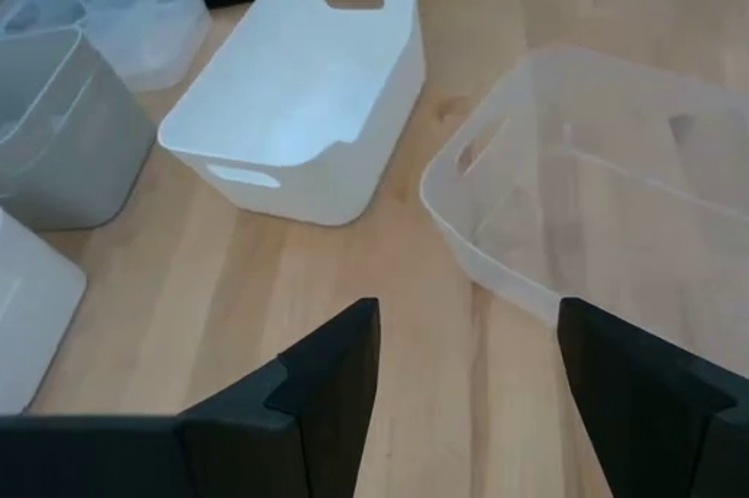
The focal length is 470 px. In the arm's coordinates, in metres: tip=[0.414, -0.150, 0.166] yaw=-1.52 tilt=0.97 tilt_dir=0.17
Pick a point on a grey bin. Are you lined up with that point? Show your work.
Grey bin: at (54, 126)
Where the gripper would land, going straight down: (498, 459)
Error right in the image ≈ -0.304 m
Error up in the image ≈ 0.220 m
Image right, in the arm's axes = (cos(yaw), sin(yaw)) = (cos(-1.52), sin(-1.52)) = (0.051, -0.999)
Image up, in the arm's axes = (-sin(yaw), cos(yaw)) = (0.999, 0.051)
Move = error right × image right + error up × image up = -0.304 × (0.051, -0.999) + 0.220 × (0.999, 0.051) = (0.204, 0.315) m
Target = tip + move = (0.414, -0.150) + (0.204, 0.315) = (0.618, 0.165) m
Length of the move = √(0.204² + 0.315²) = 0.375 m
Lined up (within 0.02 m)? 0.375 ≥ 0.02, so no
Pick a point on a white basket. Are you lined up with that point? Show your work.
White basket: at (283, 126)
Where the gripper would land, going straight down: (498, 459)
Error right in the image ≈ -0.167 m
Error up in the image ≈ 0.277 m
Image right, in the arm's axes = (cos(yaw), sin(yaw)) = (cos(-1.52), sin(-1.52)) = (0.051, -0.999)
Image up, in the arm's axes = (-sin(yaw), cos(yaw)) = (0.999, 0.051)
Move = error right × image right + error up × image up = -0.167 × (0.051, -0.999) + 0.277 × (0.999, 0.051) = (0.268, 0.181) m
Target = tip + move = (0.414, -0.150) + (0.268, 0.181) = (0.682, 0.031) m
Length of the move = √(0.268² + 0.181²) = 0.323 m
Lined up (within 0.02 m)? 0.323 ≥ 0.02, so no
